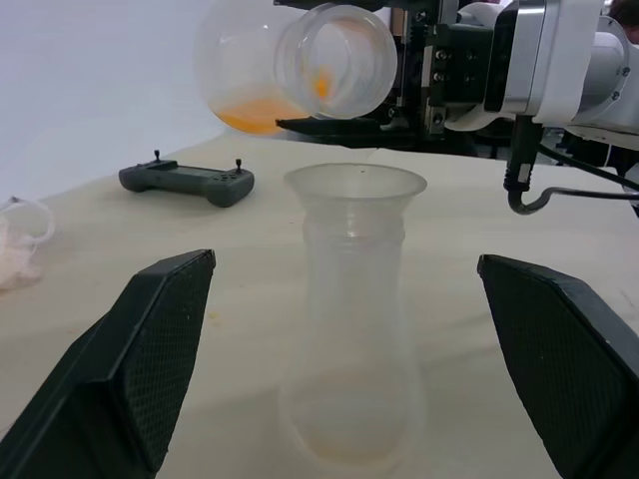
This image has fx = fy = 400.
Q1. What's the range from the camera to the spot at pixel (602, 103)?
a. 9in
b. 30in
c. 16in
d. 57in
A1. a

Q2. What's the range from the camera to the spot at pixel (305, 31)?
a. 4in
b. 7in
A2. b

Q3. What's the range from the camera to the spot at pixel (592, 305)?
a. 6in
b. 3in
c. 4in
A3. b

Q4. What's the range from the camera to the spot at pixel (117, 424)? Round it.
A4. 2in

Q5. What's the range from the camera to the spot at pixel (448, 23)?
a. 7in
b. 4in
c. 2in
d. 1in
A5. a

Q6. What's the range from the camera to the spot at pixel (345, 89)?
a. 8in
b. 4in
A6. a

